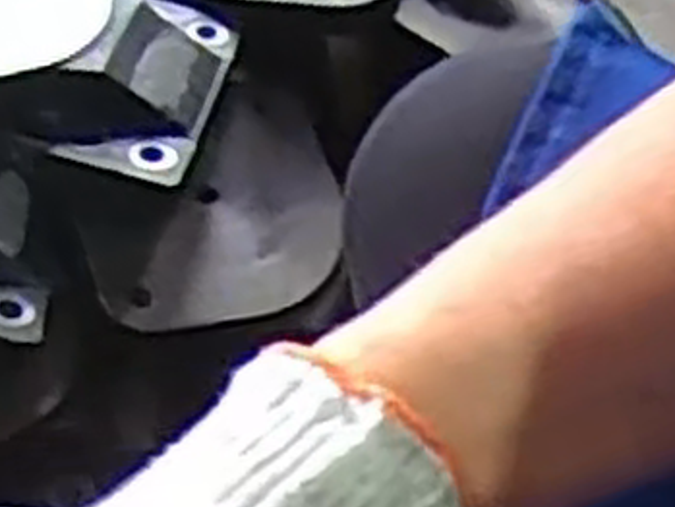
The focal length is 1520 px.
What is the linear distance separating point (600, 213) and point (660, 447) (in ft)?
0.177

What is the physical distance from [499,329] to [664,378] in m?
0.040

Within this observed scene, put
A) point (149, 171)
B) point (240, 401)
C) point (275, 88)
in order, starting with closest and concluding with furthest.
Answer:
point (240, 401), point (149, 171), point (275, 88)

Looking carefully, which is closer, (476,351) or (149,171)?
(476,351)

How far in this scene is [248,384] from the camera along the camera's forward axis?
1.060 feet

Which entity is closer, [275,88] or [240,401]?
[240,401]

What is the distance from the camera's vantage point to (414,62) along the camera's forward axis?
0.806 m

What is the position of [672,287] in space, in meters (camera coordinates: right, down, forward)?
(0.072, 0.007, 0.340)

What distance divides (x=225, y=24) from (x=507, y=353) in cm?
48.6

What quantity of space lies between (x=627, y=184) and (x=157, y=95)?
0.394 m

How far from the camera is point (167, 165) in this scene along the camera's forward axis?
0.697m

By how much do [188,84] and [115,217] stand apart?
7.5cm

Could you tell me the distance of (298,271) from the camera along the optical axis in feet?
2.383

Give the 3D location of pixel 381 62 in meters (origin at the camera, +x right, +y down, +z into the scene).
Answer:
(0.023, -0.100, 0.806)

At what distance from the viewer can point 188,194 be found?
0.726 metres

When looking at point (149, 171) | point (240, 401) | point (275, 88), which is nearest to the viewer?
point (240, 401)

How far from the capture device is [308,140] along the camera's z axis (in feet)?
2.512

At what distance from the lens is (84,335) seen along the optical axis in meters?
0.670

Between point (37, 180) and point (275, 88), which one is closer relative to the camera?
point (37, 180)

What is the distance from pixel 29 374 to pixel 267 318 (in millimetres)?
120

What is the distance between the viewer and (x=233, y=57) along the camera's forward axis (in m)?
0.783

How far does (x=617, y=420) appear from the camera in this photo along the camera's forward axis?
0.347 metres

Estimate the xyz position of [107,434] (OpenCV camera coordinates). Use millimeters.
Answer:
(-102, 81, 671)
